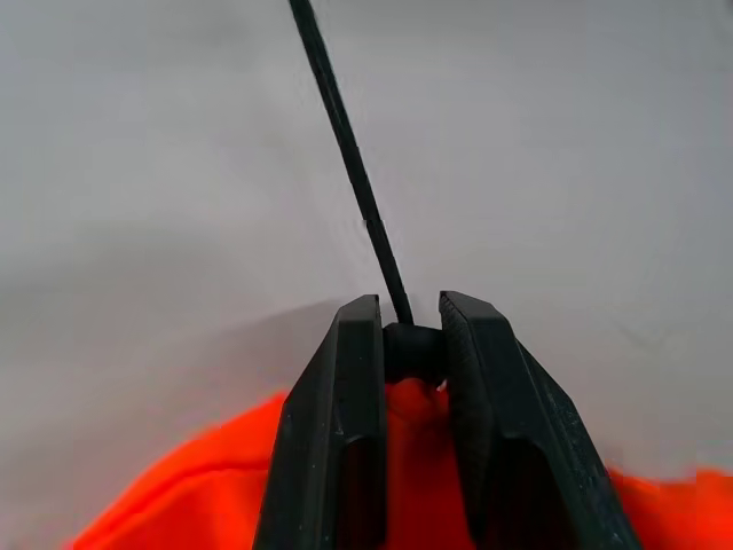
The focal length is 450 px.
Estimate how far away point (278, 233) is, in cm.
11.4
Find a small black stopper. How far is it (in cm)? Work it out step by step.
Location: (412, 347)
Endpoints: (414, 325), (414, 377)
Size in the image = 377 - 325 = 52 px
Real size ≈ 1.0 cm
Distance = focal length × real size / size in the image = 450 × 1.0 / 52 = 8.7 cm
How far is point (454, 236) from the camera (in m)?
0.113
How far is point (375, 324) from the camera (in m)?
0.079
